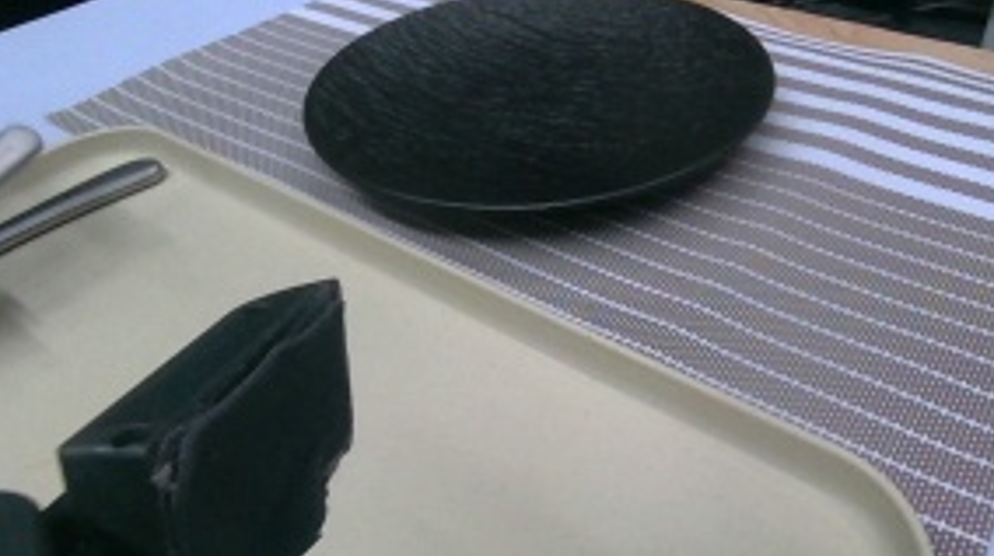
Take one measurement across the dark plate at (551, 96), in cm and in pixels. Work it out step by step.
True span ~ 20.0 cm
Edges: (305, 109), (770, 87)
Span in pixels = sqrt((770 - 305)**2 + (109 - 87)**2) = 466 px
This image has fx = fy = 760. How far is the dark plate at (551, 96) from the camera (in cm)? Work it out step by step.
Depth = focal length * true span / span in pixels = 760 * 20.0 / 466 = 32.6 cm
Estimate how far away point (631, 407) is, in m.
0.22
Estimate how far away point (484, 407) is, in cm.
22.7
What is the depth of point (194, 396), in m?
0.06
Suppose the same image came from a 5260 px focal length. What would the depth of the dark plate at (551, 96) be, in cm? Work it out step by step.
Depth = focal length * true span / span in pixels = 5260 * 20.0 / 466 = 225.8 cm
